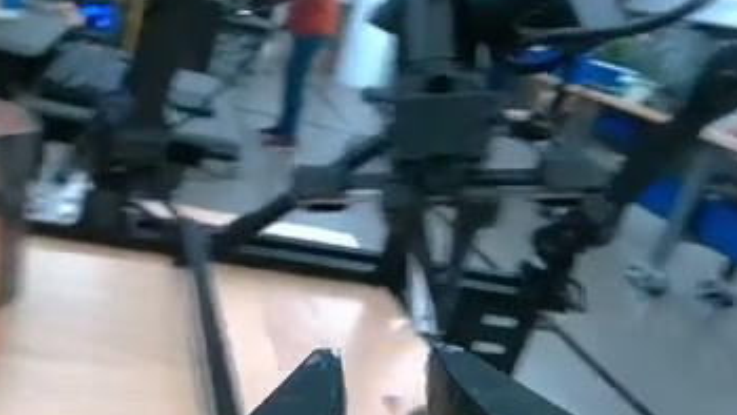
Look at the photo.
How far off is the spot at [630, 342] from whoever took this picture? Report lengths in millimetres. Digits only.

2993

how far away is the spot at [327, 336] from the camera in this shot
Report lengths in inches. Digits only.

28.0

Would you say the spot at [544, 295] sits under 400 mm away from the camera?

No

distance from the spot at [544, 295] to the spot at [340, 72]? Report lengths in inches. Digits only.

180.3

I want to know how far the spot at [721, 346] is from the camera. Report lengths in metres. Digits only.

3.246

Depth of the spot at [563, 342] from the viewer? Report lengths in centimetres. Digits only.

282.8

